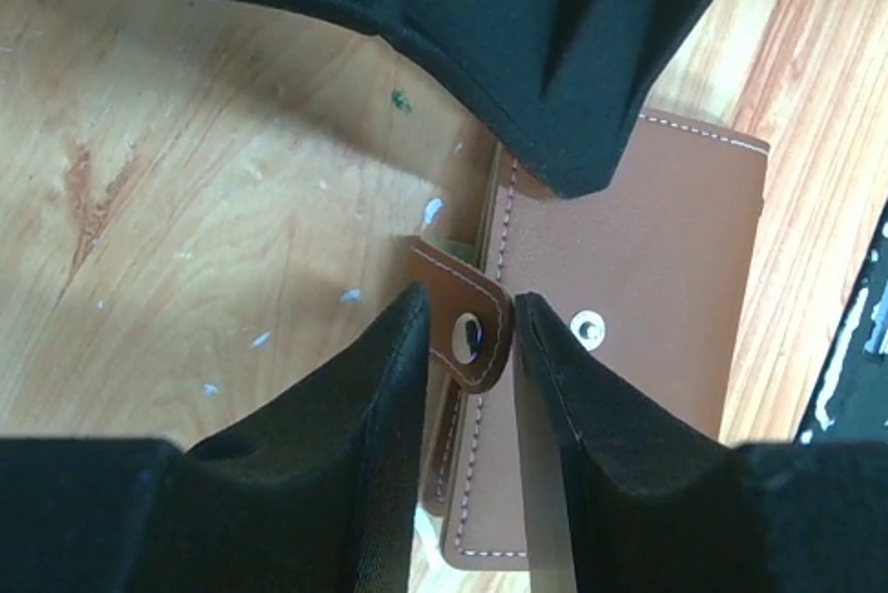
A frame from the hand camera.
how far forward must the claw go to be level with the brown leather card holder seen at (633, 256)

Around 26 millimeters to go.

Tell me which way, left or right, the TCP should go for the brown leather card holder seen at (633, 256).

For the brown leather card holder seen at (633, 256), it's right.

